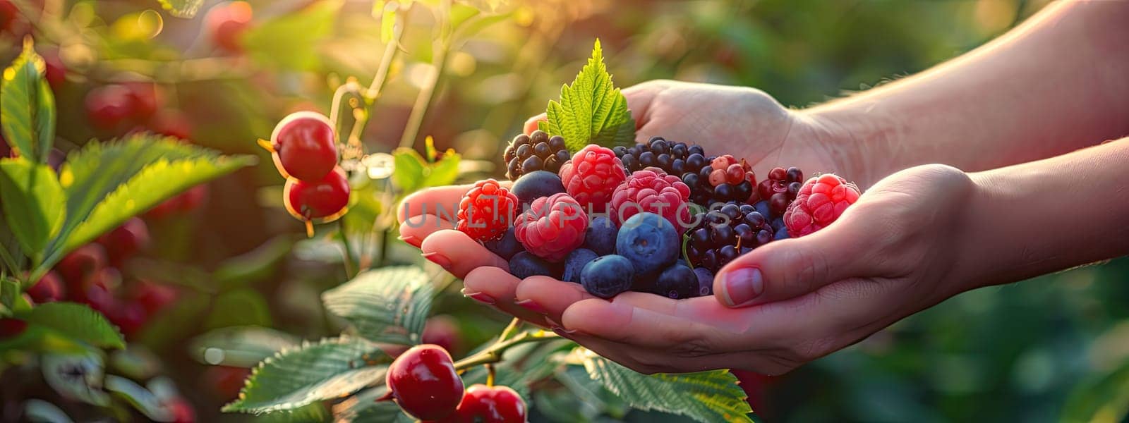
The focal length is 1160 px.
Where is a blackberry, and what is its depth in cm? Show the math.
Location: (727, 235)
Endpoints: (686, 253), (767, 218)
Span in pixels = √((767 - 686)² + (253 - 218)²) = 88 px
True span ≈ 2.4 cm
Depth = focal length × true span / span in pixels = 1160 × 2.4 / 88 = 31.6 cm
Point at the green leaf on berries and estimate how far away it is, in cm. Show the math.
Location: (129, 184)
Endpoints: (48, 247), (253, 157)
Span in pixels = √((253 - 48)² + (247 - 157)²) = 224 px
True span ≈ 6.2 cm
Depth = focal length × true span / span in pixels = 1160 × 6.2 / 224 = 32.1 cm
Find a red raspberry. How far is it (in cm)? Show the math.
Location: (653, 197)
Endpoints: (612, 194), (688, 201)
Span in pixels = √((688 - 612)² + (201 - 194)²) = 76 px
True span ≈ 2.1 cm
Depth = focal length × true span / span in pixels = 1160 × 2.1 / 76 = 32.1 cm
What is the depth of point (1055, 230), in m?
0.336
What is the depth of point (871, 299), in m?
0.304
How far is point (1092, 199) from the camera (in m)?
0.338
